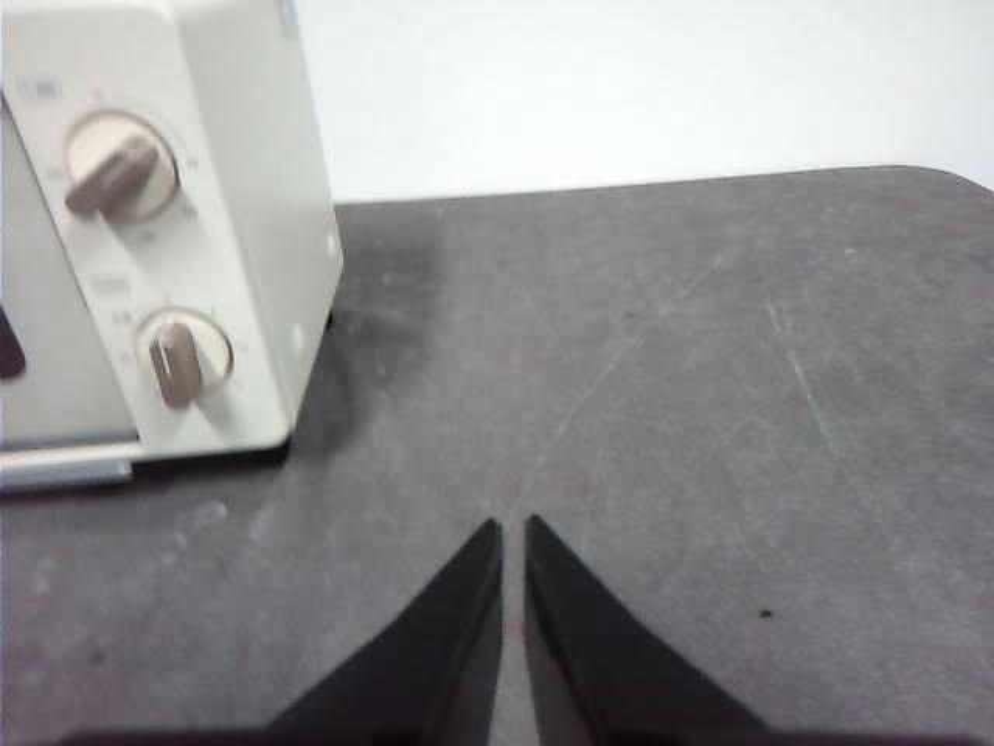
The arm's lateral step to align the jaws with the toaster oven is 13 cm to the left.
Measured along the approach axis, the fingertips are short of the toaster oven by 16 cm.
